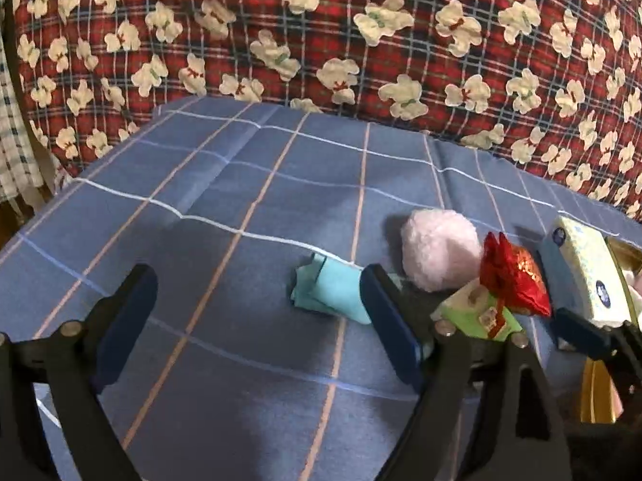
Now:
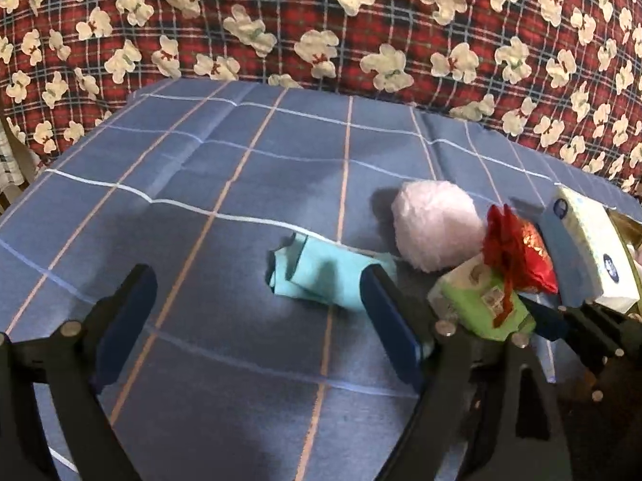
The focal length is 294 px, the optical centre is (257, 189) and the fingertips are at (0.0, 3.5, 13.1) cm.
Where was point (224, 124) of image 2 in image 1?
[249, 146]
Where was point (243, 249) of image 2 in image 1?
[267, 265]
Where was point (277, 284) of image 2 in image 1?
[297, 297]
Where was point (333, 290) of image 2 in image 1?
[345, 305]
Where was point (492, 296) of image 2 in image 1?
[488, 315]
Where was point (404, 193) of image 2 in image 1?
[413, 221]
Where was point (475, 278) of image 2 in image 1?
[473, 300]
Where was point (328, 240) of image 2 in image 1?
[343, 260]
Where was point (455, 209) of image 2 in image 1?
[458, 236]
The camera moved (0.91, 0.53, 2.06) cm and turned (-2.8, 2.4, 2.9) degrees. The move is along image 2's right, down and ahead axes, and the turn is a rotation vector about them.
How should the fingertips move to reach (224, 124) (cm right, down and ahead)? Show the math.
Match in image 1: (249, 146)
Lens distortion: small
Corrected for the turn = (249, 146) rotated by (2.8, -2.4, -2.9) degrees = (234, 132)
Parallax in x = 234 - 224 = 10 px
Pixels from centre = 234 - 257 = -23 px
Depth = (focal length * move right - pixels from centre * move ahead) / parallax = (294 * 0.91 - (-23) * 2.06) / 10 = (267.54 - (-47.38)) / 10 = 314.92 / 10 = 31.5 cm
Right of the camera = (x - centre x) * depth / focal length = (224 - 257) * 31.5 / 294 = -3.5 cm
Down from the camera = (y - centre y) * depth / focal length = (124 - 189) * 31.5 / 294 = -7.0 cm
Offset = (right, down, depth) - fingertips = (-3.5, -7.0, 31.5) - (0.0, 3.5, 13.1) = (-3.5, -10.5, 18.4) cm
Between the fingers? no
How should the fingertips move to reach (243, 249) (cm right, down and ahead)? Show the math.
Match in image 1: (267, 265)
Lens distortion: small
Corrected for the turn = (267, 265) rotated by (2.8, -2.4, -2.9) degrees = (258, 250)
Parallax in x = 258 - 243 = 15 px
Pixels from centre = 258 - 257 = 1 px
Depth = (focal length * move right - pixels from centre * move ahead) / parallax = (294 * 0.91 - 1 * 2.06) / 15 = (267.54 - 2.06) / 15 = 265.48 / 15 = 17.7 cm
Right of the camera = (x - centre x) * depth / focal length = (243 - 257) * 17.7 / 294 = -0.8 cm
Down from the camera = (y - centre y) * depth / focal length = (249 - 189) * 17.7 / 294 = 3.6 cm
Offset = (right, down, depth) - fingertips = (-0.8, 3.6, 17.7) - (0.0, 3.5, 13.1) = (-0.8, 0.1, 4.6) cm
Between the fingers? no
